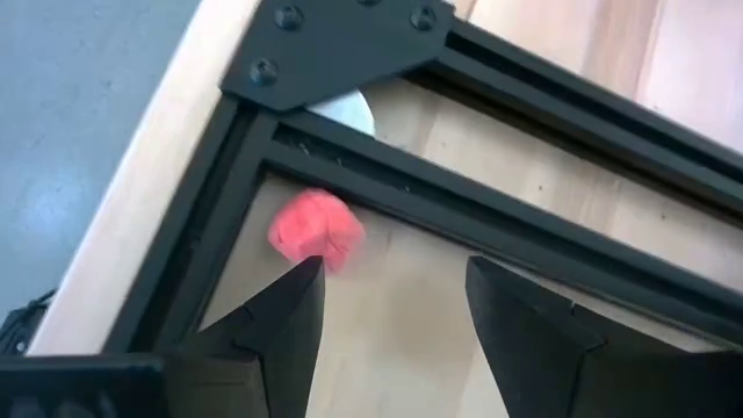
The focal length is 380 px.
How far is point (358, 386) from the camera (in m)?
0.134
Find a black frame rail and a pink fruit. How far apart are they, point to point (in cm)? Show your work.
Black frame rail: at (383, 163), depth ≈ 12.5 cm
Pink fruit: at (314, 230), depth ≈ 11.6 cm
Gap in the image plane ≈ 3.1 cm
Depth gap = 12.5 − 11.6 = 0.9 cm
Straight-line distance = √(gap in the image plane² + depth gap²) = √(3.1² + 0.9²) = 3.2 cm
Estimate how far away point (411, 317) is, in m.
0.140
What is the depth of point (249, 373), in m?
0.051
